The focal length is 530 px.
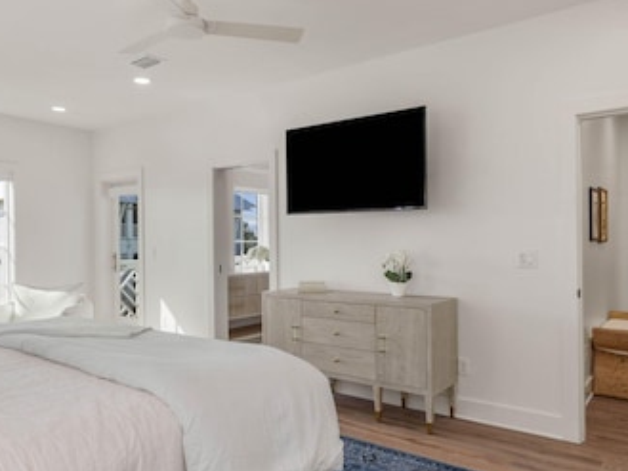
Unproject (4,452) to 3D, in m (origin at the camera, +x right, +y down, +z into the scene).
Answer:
(-0.74, 0.52, 1.19)

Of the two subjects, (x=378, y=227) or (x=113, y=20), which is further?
(x=378, y=227)

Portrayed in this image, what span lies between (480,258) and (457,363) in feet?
2.41

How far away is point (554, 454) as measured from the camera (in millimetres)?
3063

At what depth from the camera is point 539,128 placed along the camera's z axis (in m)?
3.38

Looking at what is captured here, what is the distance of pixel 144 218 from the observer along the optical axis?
5.59 metres

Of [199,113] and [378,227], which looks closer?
[378,227]

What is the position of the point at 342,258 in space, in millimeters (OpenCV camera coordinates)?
(213, 184, 4198)

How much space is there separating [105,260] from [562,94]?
501 centimetres

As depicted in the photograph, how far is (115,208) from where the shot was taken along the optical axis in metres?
6.13

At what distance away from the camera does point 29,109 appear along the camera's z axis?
5.16m

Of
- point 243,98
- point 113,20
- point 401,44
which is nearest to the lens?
point 113,20

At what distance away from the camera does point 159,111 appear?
5316 mm

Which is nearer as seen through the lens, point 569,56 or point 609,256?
point 569,56

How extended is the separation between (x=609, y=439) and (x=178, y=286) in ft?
12.6

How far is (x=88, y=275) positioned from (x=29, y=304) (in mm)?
1397

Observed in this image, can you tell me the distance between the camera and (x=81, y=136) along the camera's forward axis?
6.09 metres

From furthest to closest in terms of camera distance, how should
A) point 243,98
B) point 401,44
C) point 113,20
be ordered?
point 243,98, point 401,44, point 113,20

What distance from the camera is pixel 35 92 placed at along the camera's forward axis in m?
4.57

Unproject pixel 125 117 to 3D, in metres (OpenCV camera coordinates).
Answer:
(-2.05, -1.27, 5.55)

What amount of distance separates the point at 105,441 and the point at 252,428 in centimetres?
48

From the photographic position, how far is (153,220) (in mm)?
5517

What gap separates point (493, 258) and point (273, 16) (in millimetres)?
2075
